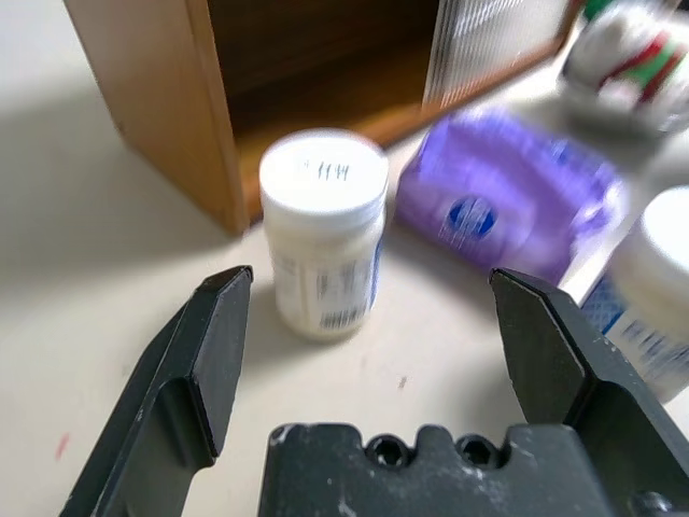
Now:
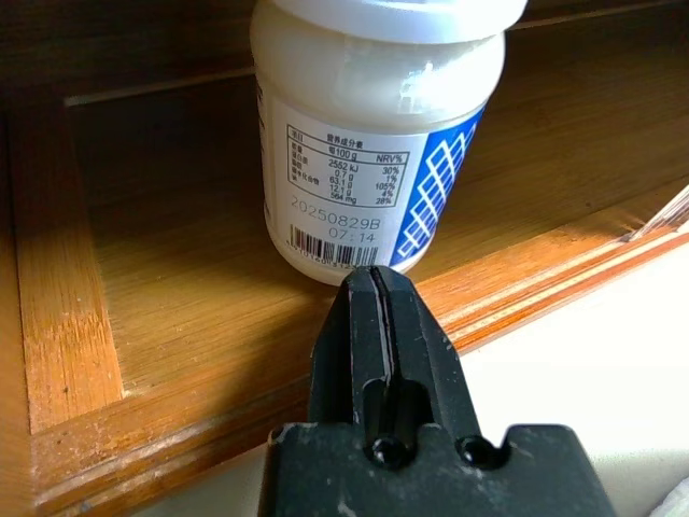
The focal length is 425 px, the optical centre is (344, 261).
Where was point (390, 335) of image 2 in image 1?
on the gripper
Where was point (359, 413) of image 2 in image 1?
on the gripper
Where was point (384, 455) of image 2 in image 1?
on the gripper
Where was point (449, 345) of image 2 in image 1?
on the gripper
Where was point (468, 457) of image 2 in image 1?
on the gripper
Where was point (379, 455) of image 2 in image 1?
on the gripper
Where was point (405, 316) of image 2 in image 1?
on the gripper
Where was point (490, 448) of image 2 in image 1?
on the gripper
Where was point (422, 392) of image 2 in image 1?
on the gripper
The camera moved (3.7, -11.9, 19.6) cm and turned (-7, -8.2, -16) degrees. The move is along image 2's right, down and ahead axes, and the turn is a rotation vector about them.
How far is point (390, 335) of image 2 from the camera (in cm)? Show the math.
Same point in image 1: it moves with the camera, so can't triangulate
Depth by eye ≈ 7.8 cm
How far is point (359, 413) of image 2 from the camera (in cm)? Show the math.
Same point in image 1: it moves with the camera, so can't triangulate
Depth by eye ≈ 6.5 cm
